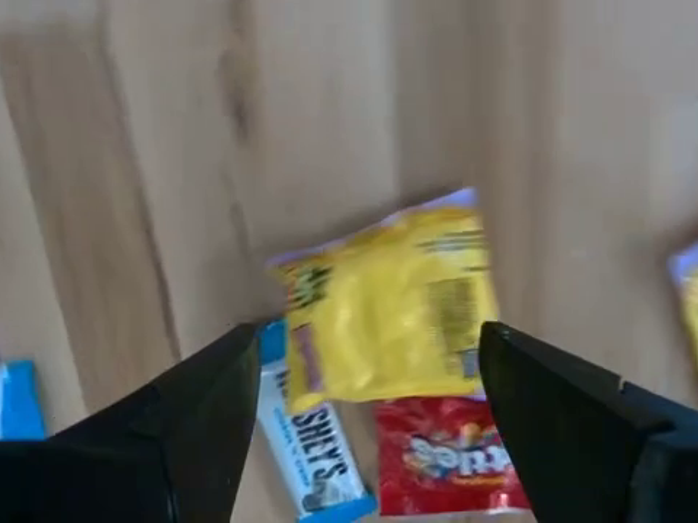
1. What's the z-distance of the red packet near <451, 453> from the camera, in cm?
Its depth is about 17.9 cm.
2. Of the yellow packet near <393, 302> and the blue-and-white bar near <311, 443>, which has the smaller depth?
Looks like the yellow packet.
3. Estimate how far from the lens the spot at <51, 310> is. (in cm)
Its depth is about 17.8 cm.
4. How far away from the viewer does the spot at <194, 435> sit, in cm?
Depth: 6.6 cm.
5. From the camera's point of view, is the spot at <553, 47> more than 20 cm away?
no
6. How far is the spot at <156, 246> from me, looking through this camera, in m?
It's 0.171 m away.
